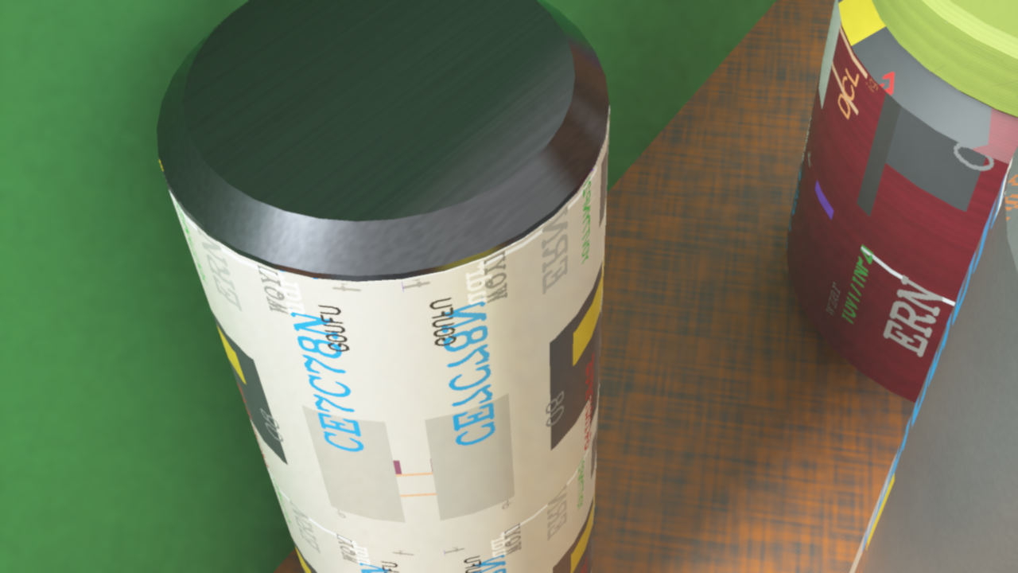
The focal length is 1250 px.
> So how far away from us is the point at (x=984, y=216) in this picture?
Approx. 220 mm
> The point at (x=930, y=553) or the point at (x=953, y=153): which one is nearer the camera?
The point at (x=930, y=553)
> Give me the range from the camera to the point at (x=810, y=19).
Approx. 354 mm
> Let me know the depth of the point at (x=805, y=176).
Approx. 269 mm
